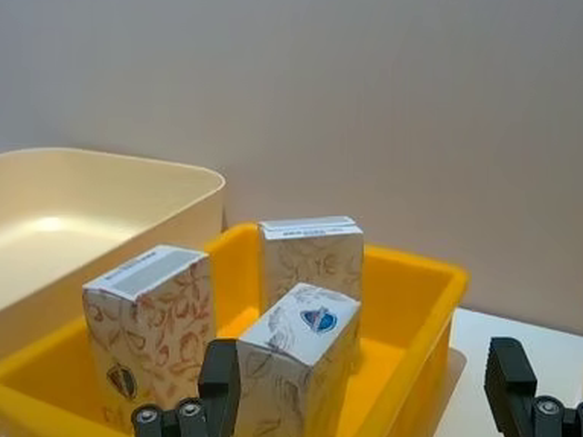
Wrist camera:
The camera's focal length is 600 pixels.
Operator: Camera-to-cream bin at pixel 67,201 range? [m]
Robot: 0.635
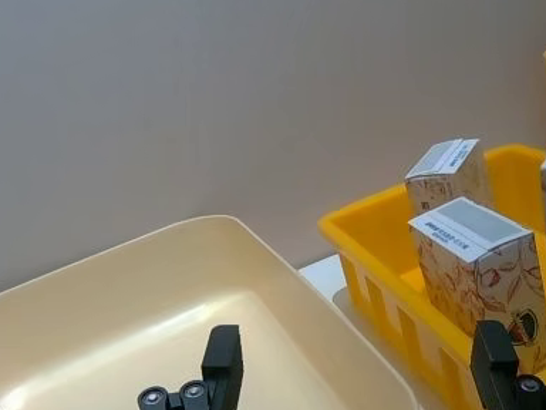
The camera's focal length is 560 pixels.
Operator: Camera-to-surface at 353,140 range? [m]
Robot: 0.494
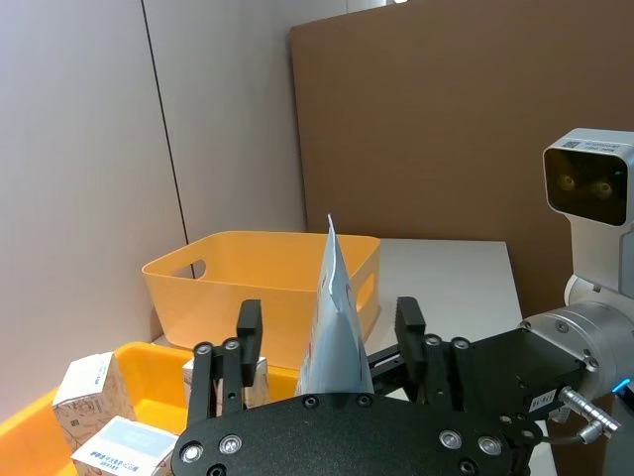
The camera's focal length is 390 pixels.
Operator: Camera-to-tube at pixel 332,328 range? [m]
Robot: 0.150
